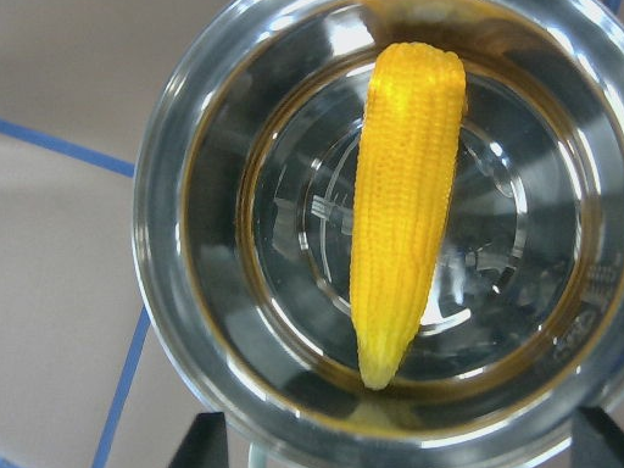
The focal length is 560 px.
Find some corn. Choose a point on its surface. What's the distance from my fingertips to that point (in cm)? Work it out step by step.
Where the fingertips would meet: pixel (394, 422), depth ≈ 16.0 cm
Corn: pixel (408, 144), depth ≈ 26.0 cm
Ahead = object depth - fingertip depth = 26.0 - 16.0 = 10.0 cm
Right of the fingertips ≈ 1.4 cm
Down from the fingertips ≈ -9.2 cm
Distance = √(ahead² + right² + down²) = √(10.0² + 1.4² + (-9.2)²) = 13.7 cm
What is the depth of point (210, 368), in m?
0.257
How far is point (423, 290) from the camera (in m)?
0.267
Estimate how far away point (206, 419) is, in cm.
13.9
